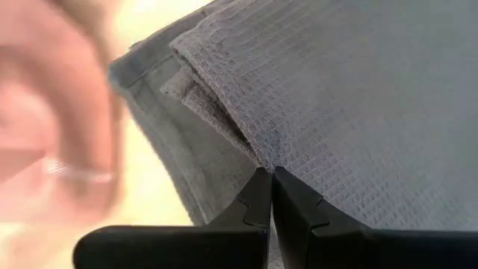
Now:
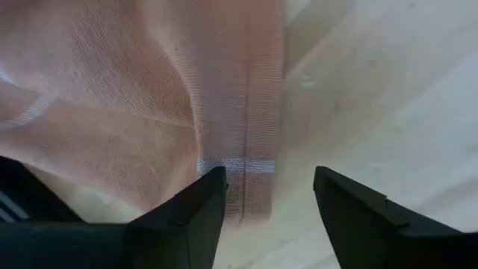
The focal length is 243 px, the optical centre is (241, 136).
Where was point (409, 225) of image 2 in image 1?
on the gripper
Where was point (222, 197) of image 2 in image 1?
on the gripper
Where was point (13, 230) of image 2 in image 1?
on the gripper
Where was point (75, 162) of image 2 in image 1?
out of view
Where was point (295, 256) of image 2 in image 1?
out of view
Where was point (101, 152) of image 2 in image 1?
out of view
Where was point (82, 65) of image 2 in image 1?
out of view
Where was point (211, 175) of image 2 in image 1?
on the gripper
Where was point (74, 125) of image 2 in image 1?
out of view
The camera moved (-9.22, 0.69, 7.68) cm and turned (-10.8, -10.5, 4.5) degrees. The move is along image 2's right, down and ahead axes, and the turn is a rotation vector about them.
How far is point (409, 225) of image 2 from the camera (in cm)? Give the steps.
Same point in image 1: it moves with the camera, so can't triangulate
Estimated depth ≈ 5.7 cm
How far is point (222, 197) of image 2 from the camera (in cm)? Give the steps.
Same point in image 1: it moves with the camera, so can't triangulate
Estimated depth ≈ 9.6 cm
